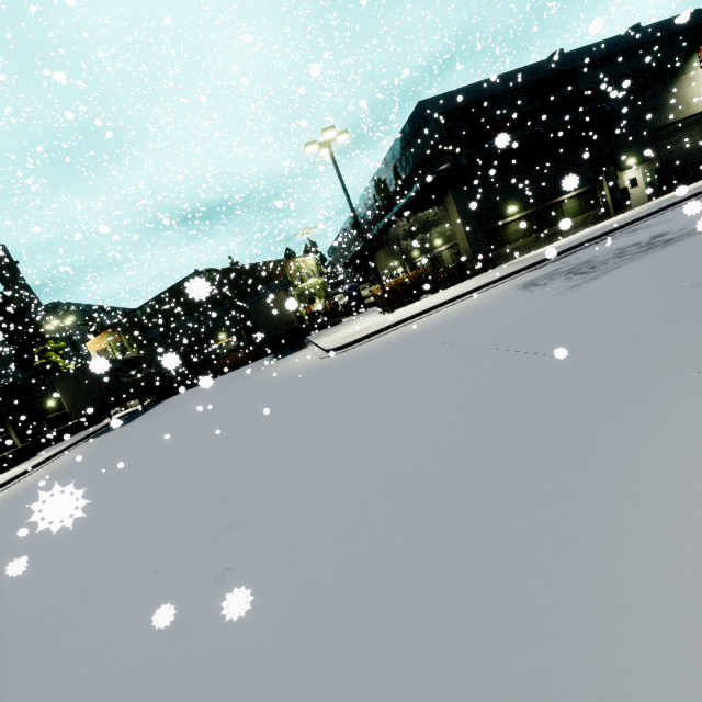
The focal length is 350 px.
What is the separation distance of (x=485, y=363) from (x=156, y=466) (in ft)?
26.2

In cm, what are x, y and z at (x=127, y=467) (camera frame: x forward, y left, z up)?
(977, 621, -325)

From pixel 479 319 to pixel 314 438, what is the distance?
649 centimetres

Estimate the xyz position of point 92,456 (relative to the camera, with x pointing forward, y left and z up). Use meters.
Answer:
(14.34, 10.55, -4.32)

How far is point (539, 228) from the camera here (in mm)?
23547

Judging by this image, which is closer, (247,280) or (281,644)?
(281,644)

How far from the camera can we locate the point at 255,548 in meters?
3.66

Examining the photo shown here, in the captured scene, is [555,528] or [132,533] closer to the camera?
[555,528]

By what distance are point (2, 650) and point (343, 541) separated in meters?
3.88

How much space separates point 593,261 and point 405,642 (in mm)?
13632

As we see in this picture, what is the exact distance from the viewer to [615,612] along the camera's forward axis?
184cm

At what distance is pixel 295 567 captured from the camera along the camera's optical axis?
10.3 feet

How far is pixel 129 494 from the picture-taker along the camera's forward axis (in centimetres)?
729

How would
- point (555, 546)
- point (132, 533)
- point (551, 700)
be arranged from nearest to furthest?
point (551, 700) → point (555, 546) → point (132, 533)

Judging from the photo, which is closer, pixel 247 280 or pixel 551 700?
pixel 551 700

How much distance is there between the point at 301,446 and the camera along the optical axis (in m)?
5.98

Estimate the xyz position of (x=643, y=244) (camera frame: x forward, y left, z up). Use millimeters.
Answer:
(11547, -9616, 3518)

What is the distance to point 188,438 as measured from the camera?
10.4m

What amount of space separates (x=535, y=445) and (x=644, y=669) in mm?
1980

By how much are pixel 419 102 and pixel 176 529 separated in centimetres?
2457

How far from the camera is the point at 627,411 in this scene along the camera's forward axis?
3395 millimetres

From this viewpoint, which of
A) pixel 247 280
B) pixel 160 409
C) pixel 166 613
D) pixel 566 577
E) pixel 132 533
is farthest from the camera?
pixel 247 280

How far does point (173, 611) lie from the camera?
9.21 ft
